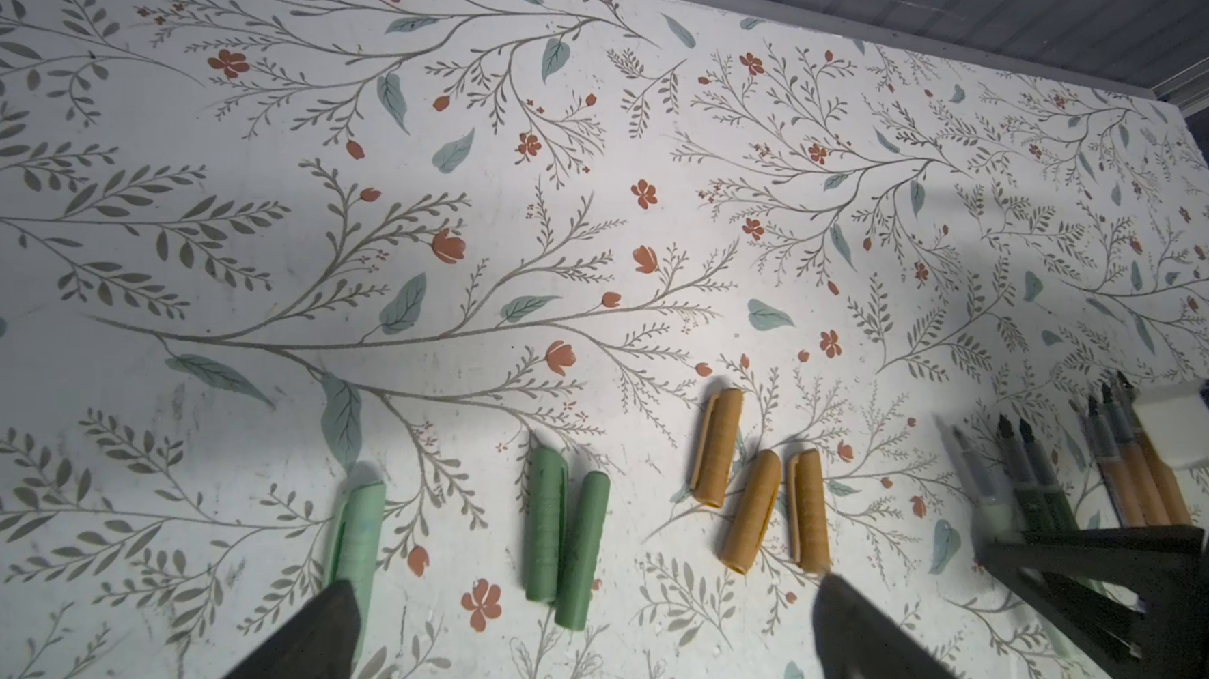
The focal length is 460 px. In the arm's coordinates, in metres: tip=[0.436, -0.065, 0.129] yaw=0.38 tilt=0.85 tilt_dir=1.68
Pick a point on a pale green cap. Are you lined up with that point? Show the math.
Pale green cap: pixel (356, 541)
Spot straight below the gripper: (505, 556)
Offset right in the image ≈ -0.056 m
Offset up in the image ≈ 0.007 m
Image right, in the arm's axes = (cos(yaw), sin(yaw)) = (cos(0.38), sin(0.38)) = (0.929, 0.371)
Image up, in the arm's axes = (-sin(yaw), cos(yaw)) = (-0.371, 0.929)
Move = offset right × image right + offset up × image up = -0.056 × (0.929, 0.371) + 0.007 × (-0.371, 0.929) = (-0.055, -0.014) m
Target = tip + move = (0.436, -0.065) + (-0.055, -0.014) = (0.381, -0.079) m
Distance to move = √((-0.055)² + (-0.014)²) = 0.057 m
Lined up (within 0.02 m)? 0.057 ≥ 0.02, so no
